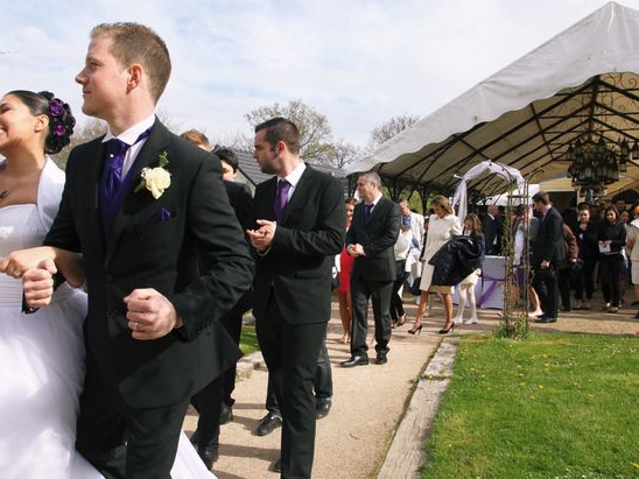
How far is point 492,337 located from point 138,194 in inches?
288

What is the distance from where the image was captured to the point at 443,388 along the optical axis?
559 centimetres

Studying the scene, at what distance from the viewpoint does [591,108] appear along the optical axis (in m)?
14.1

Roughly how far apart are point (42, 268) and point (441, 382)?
4542mm

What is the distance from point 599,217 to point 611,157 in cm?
240

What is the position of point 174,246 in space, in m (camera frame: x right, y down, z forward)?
(-0.50, 0.02, 1.98)

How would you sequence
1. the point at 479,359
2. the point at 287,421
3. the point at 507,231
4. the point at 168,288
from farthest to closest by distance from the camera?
the point at 507,231, the point at 479,359, the point at 287,421, the point at 168,288

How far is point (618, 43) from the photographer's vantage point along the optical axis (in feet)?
27.3

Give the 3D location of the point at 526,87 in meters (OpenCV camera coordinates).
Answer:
(3.08, -2.26, 8.74)

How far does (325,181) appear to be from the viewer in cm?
374

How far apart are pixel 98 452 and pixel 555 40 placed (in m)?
8.66

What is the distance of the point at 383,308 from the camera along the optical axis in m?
6.75

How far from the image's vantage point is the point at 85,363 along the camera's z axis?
249cm

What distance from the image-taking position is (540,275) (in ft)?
33.2

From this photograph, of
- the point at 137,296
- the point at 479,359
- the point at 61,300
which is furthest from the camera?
the point at 479,359

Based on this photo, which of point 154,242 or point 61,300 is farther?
point 61,300

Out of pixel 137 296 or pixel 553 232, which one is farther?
pixel 553 232

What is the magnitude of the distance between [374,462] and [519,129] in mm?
11784

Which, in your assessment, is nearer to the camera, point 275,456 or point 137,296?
point 137,296

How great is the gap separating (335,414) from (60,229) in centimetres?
332

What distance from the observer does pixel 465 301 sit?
10.3 metres

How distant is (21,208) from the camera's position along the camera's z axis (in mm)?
2621

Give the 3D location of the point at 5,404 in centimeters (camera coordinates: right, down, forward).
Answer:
(-122, 64, 224)
